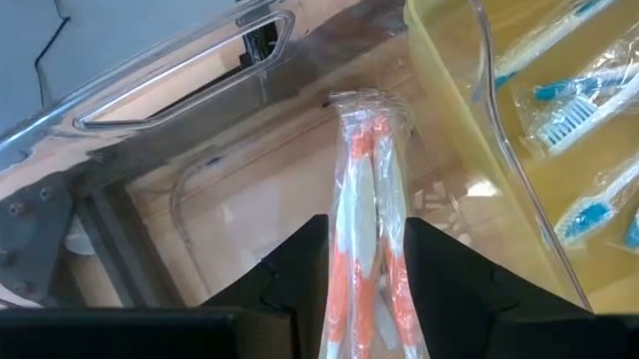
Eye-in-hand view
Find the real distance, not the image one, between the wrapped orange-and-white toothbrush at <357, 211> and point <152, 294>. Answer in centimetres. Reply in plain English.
Taking depth into account, the wrapped orange-and-white toothbrush at <357, 211> and point <152, 294> are 12.2 centimetres apart.
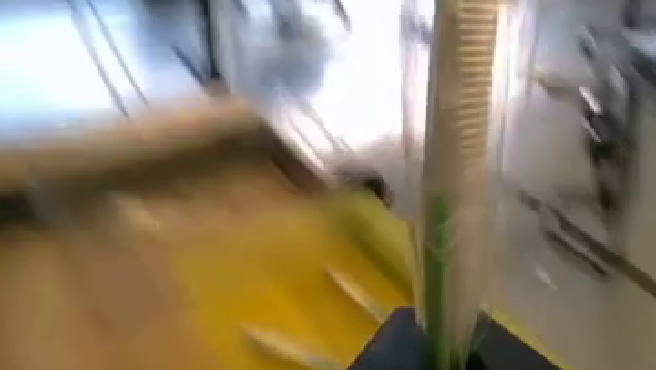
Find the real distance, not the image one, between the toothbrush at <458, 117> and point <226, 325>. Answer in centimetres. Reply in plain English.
Taking depth into account, the toothbrush at <458, 117> and point <226, 325> are 44.3 centimetres apart.
